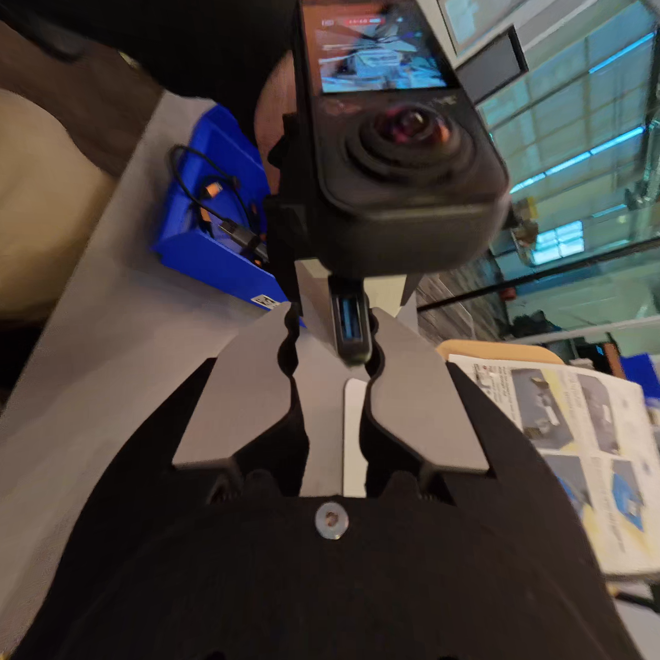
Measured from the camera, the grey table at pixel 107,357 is 0.26 meters away.
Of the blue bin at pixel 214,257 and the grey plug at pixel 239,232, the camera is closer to the blue bin.
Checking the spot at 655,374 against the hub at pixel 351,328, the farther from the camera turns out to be the spot at 655,374.
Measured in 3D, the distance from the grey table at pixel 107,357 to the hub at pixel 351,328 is 0.29 meters.
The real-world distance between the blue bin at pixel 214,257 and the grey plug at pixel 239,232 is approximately 0.14 meters.
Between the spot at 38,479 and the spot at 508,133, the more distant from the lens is the spot at 508,133.
